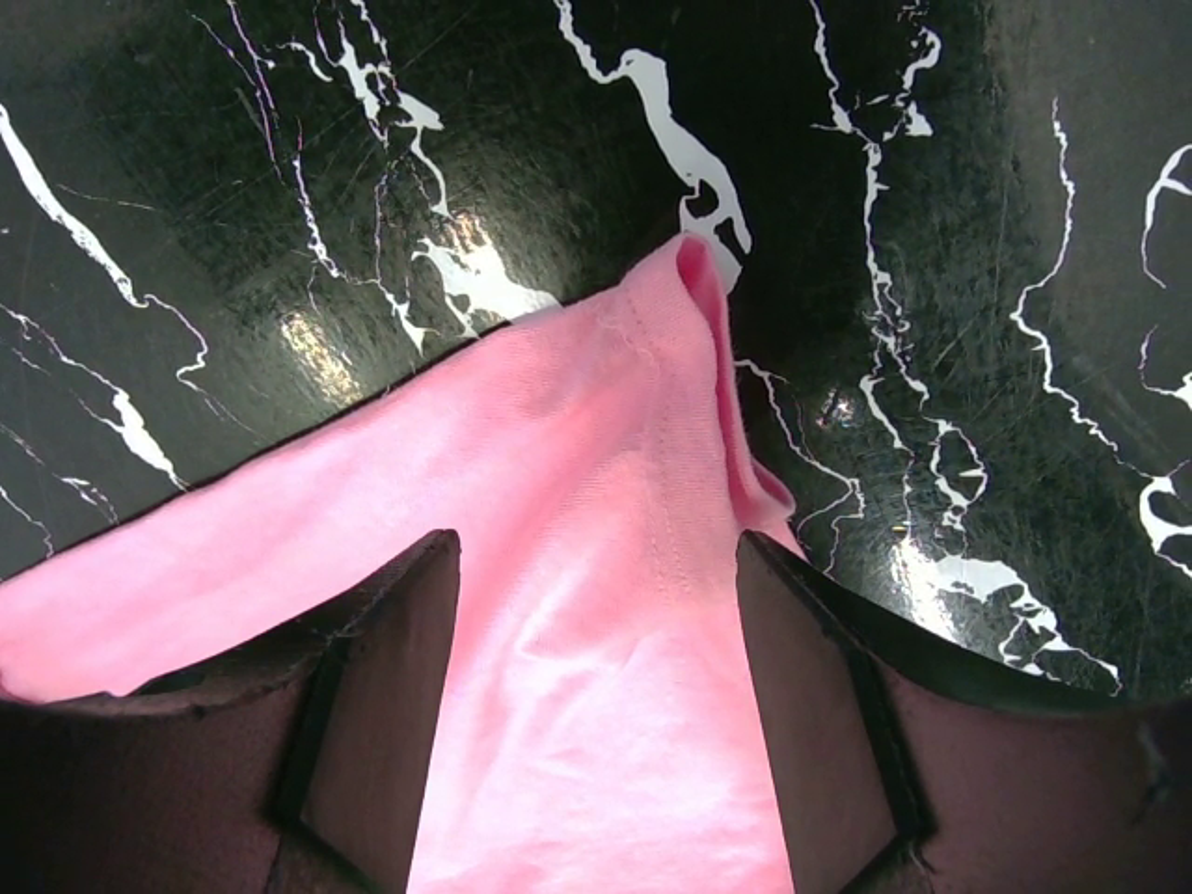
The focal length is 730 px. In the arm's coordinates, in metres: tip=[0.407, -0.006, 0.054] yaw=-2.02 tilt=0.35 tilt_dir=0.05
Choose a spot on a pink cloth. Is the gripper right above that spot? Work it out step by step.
Pink cloth: at (572, 442)
Where the gripper would land: (622, 451)
Offset right in the image ≈ -0.013 m
Offset up in the image ≈ 0.000 m
Image right, in the arm's axes = (cos(yaw), sin(yaw)) = (cos(-2.02), sin(-2.02)) = (-0.434, -0.901)
Image up, in the arm's axes = (-sin(yaw), cos(yaw)) = (0.901, -0.434)
Move = offset right * image right + offset up * image up = -0.013 * (-0.434, -0.901) + 0.000 * (0.901, -0.434) = (0.006, 0.012) m
Goal = tip + move = (0.407, -0.006) + (0.006, 0.012) = (0.413, 0.006) m
Distance to move = sqrt(0.006^2 + 0.012^2) = 0.013 m
Lined up (within 0.02 m)? 0.013 < 0.02, so yes
